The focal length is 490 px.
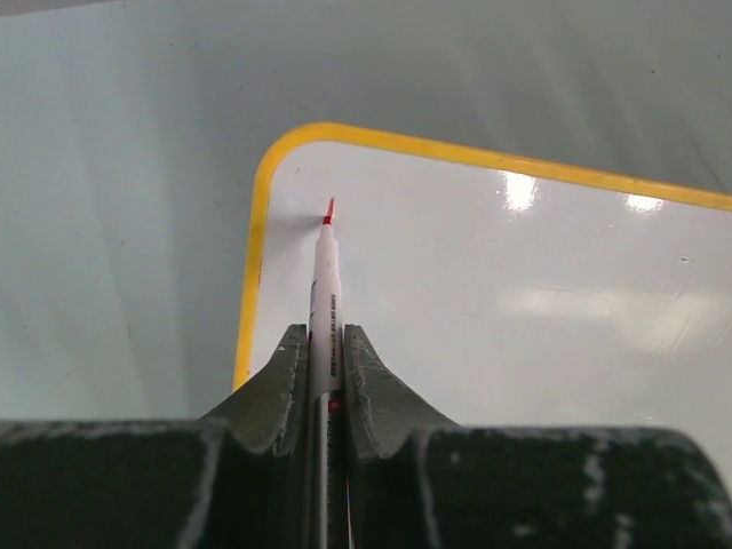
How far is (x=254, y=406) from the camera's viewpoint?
0.083 metres

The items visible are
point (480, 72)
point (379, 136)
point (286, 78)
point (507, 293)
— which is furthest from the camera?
point (480, 72)

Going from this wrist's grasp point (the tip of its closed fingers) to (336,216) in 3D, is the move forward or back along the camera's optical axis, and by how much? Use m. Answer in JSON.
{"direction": "forward", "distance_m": 0.039}

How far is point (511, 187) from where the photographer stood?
0.189m

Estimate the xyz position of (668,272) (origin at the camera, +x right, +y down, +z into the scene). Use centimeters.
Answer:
(12.4, -0.1, 20.9)

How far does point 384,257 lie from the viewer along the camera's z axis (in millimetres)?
196

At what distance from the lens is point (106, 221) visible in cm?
35.8

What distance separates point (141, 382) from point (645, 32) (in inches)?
24.15

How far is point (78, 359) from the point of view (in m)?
0.326

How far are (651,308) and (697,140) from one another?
405 millimetres

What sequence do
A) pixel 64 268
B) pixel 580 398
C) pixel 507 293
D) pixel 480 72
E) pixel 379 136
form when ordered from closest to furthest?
pixel 379 136 < pixel 507 293 < pixel 580 398 < pixel 64 268 < pixel 480 72

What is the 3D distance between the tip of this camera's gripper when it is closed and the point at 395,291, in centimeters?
5.9

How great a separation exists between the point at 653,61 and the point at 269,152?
1.752 ft

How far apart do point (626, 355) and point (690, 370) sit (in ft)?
0.110

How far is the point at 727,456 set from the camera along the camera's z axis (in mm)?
256

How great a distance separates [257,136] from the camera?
0.408m

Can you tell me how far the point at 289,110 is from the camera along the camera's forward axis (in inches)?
16.65

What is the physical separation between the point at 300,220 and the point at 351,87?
0.298m

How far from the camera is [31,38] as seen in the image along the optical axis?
1.276ft

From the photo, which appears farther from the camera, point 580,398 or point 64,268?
point 64,268

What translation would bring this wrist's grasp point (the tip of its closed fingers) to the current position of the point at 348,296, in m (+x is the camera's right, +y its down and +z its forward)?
(0.004, -0.010, 0.052)

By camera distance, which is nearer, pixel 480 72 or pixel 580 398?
pixel 580 398

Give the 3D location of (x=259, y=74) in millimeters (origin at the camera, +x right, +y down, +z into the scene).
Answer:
(-95, -176, 427)

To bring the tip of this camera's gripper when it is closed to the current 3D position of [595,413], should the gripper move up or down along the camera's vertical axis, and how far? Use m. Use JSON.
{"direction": "down", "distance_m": 0.046}

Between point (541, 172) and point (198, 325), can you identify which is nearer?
point (541, 172)

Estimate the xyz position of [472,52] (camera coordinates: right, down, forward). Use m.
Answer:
(0.104, -0.219, 0.489)

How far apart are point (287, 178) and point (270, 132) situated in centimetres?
25.2
